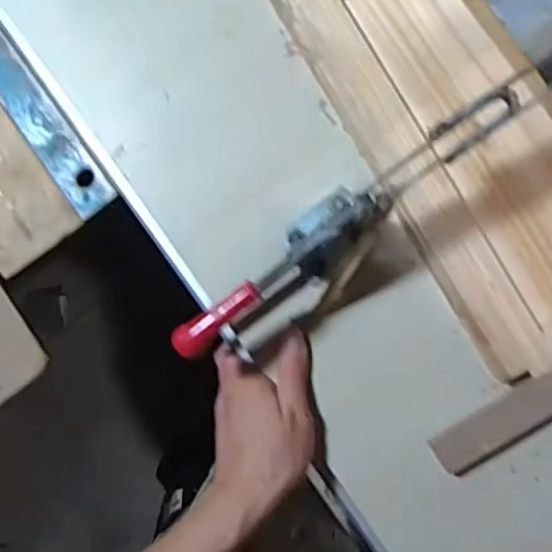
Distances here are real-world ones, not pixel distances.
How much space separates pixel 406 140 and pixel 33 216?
0.323 metres

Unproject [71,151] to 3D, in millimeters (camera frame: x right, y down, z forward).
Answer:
(-183, -111, 550)

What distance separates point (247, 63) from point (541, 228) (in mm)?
276

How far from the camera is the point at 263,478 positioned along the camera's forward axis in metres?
0.485

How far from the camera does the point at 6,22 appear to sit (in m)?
0.549

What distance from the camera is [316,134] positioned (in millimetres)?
557

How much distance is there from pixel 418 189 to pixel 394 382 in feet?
1.231

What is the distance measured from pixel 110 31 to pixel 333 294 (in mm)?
293

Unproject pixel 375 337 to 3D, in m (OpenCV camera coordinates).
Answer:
(0.123, 0.077, 0.821)

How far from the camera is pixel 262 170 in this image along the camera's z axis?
22.14 inches

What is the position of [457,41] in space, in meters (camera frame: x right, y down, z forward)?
(0.141, -0.186, 0.514)

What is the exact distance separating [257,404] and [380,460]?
14.21 inches

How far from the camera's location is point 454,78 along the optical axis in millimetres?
511

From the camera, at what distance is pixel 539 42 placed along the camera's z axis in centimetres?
42.6

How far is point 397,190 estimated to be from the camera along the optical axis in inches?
16.89

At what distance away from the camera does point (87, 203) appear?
1.804 ft

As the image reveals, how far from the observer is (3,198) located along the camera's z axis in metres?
0.551

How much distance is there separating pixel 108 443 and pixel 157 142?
104.6 centimetres
